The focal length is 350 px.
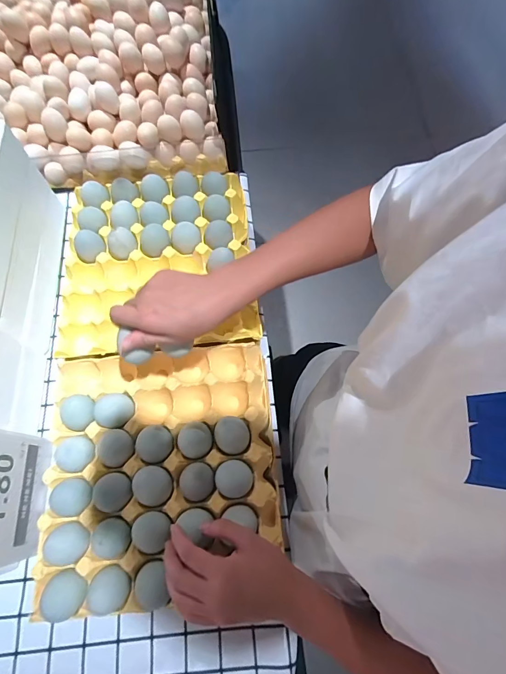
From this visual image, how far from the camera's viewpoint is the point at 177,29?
2.381ft

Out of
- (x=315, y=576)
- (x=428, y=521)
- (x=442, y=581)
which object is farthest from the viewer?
(x=315, y=576)

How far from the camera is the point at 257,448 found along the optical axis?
0.424m

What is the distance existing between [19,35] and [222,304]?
813 mm

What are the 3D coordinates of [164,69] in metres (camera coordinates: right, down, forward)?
(-0.179, -0.540, 0.724)

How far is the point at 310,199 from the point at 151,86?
5.699 ft

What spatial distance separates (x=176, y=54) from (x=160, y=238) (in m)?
0.443

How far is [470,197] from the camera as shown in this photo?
24.9 centimetres

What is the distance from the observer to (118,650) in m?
0.413

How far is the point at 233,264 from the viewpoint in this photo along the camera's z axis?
0.367 meters

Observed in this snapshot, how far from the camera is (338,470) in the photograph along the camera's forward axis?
1.104 ft

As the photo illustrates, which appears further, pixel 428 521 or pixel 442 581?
pixel 428 521

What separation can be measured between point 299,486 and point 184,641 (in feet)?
0.764

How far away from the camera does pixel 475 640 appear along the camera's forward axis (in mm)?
158

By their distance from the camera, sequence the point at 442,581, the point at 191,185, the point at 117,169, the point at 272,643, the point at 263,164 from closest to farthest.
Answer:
the point at 442,581 → the point at 272,643 → the point at 191,185 → the point at 117,169 → the point at 263,164

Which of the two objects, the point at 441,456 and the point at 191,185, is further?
the point at 191,185

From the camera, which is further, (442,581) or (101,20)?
(101,20)

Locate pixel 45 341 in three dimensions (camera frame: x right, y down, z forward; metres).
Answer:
(-0.334, 0.008, 0.565)

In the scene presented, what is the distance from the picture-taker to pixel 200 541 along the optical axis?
1.203ft

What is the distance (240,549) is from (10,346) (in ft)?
1.303

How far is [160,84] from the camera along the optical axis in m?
0.724

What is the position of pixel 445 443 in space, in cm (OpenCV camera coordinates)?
(12.3, 6.8, 22.0)
